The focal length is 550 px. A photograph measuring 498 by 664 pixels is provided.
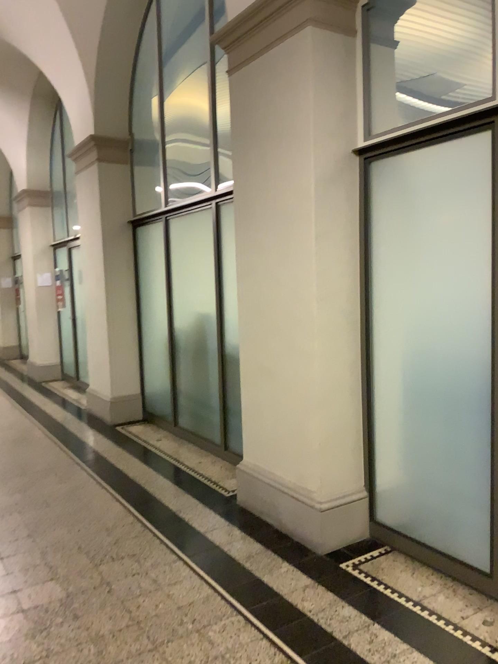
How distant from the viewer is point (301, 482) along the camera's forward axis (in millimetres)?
3176

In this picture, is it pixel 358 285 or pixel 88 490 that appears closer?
pixel 358 285

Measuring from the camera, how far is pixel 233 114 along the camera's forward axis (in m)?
3.42

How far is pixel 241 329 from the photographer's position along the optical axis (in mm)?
3590

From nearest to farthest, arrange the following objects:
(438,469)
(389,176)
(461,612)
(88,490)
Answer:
(461,612), (438,469), (389,176), (88,490)

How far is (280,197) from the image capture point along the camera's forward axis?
313 cm

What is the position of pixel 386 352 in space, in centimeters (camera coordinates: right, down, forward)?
(75, 15, 301)

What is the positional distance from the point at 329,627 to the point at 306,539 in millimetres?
727

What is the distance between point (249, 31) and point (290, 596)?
10.3ft

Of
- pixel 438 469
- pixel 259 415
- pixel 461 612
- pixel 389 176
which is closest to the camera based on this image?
pixel 461 612

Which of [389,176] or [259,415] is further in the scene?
[259,415]

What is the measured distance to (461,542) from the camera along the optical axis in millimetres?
2658

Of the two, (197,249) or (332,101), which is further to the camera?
(197,249)

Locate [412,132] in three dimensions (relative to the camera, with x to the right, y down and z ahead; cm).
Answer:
(81, -94, 271)

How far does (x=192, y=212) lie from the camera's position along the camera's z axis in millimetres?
4891

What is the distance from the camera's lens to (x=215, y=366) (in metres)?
4.64

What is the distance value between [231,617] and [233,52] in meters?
3.23

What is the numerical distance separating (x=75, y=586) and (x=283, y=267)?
1977 mm

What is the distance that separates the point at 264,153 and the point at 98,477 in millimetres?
2735

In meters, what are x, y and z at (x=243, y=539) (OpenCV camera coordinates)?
(-0.02, 1.24, 3.19)

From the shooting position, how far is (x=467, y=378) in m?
2.60

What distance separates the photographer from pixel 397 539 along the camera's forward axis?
9.88 ft

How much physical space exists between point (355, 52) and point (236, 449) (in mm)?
3024
